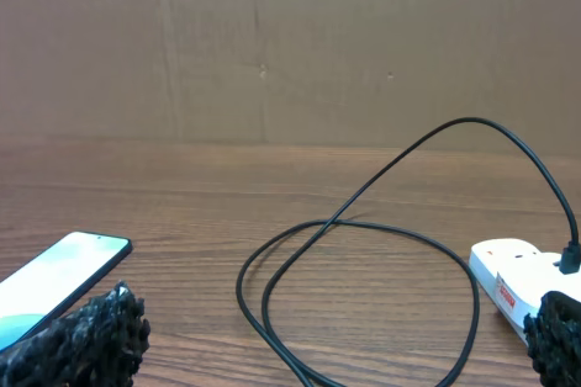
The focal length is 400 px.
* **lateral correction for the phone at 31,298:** 0.26 m left
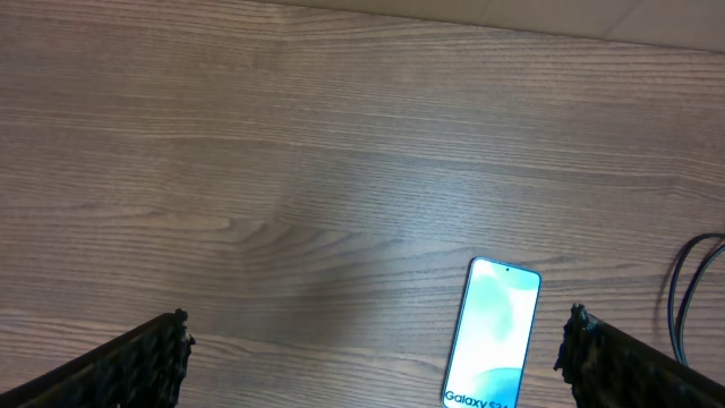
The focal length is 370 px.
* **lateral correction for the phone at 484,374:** 0.12 m right
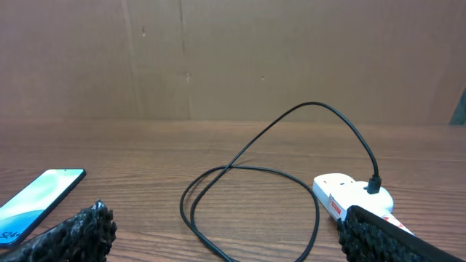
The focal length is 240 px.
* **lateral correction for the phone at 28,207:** 0.30 m left
